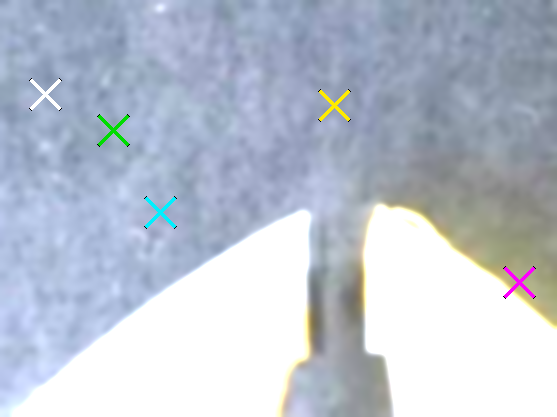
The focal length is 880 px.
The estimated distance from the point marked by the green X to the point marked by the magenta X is 67 millimetres.
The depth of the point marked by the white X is 141 millimetres.
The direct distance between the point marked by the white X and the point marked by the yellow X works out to 45 millimetres.
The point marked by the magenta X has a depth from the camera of 134 millimetres.
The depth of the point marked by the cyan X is 140 millimetres.
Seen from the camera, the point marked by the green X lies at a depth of 140 millimetres.
